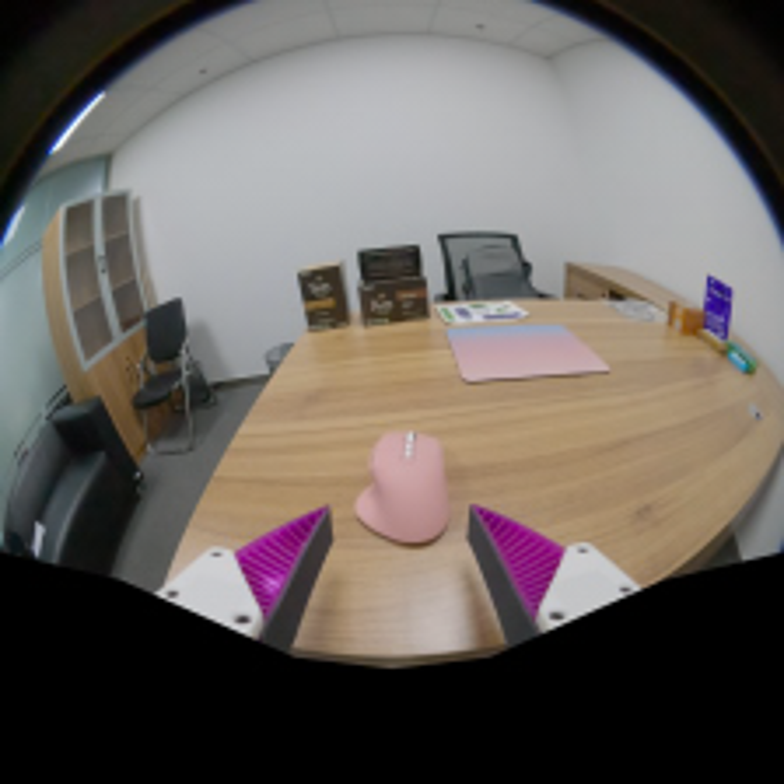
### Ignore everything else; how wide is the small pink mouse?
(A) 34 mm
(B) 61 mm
B

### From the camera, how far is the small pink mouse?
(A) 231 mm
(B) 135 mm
A

